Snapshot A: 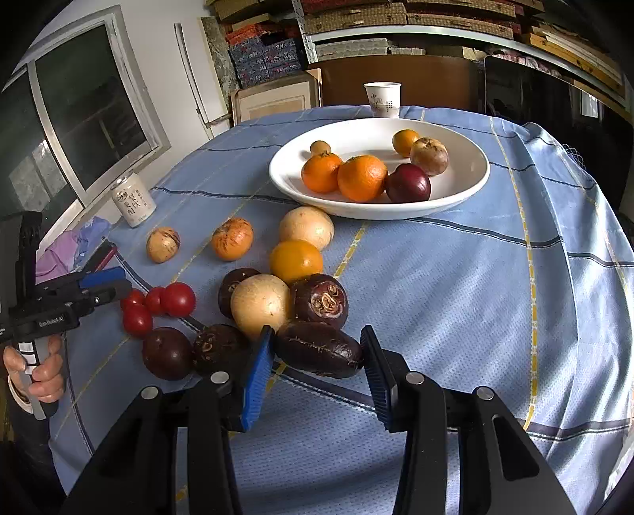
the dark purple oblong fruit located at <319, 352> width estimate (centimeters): 2.2
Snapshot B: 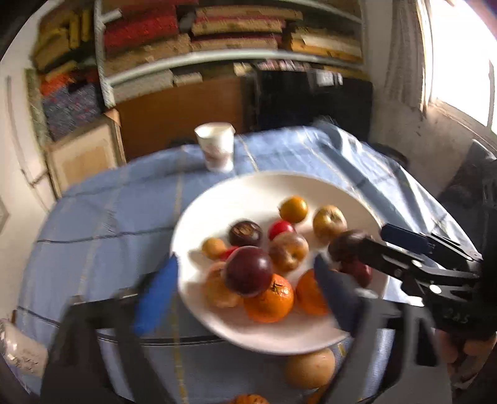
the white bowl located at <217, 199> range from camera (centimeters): 26.8
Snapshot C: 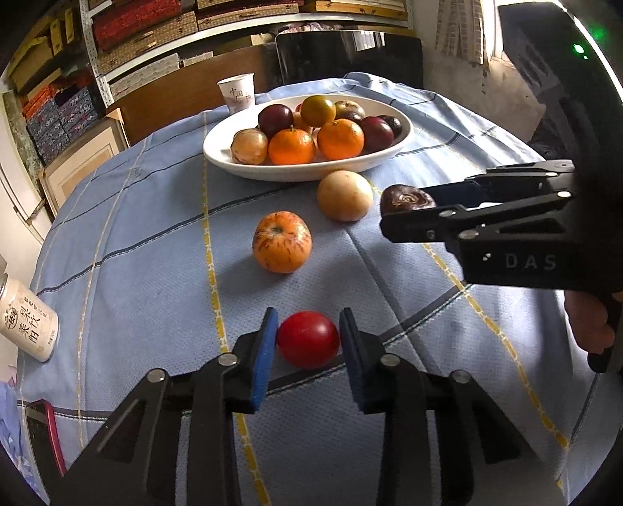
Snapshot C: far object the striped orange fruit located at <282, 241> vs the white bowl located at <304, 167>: white bowl
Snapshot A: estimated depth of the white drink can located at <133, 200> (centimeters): 31.5
